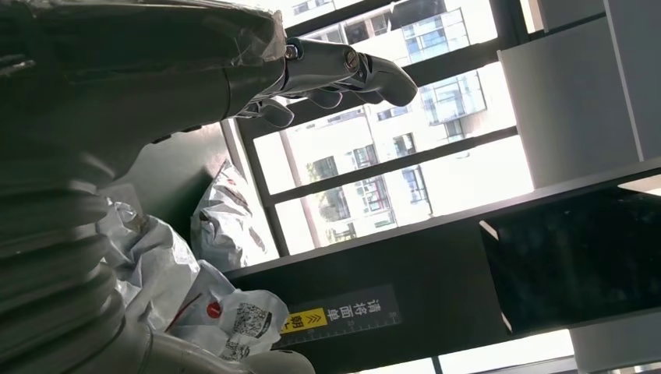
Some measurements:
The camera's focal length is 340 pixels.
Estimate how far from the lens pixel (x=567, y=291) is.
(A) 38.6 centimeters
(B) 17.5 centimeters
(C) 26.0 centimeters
A
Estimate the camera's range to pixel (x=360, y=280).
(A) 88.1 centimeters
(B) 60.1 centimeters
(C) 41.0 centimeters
C
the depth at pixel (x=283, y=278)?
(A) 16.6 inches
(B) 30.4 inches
A
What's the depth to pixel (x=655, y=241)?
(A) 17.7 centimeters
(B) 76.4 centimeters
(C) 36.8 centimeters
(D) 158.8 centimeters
C
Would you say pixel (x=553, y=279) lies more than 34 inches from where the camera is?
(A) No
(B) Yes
A
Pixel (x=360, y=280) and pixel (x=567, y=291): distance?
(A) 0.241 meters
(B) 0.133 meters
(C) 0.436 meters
A
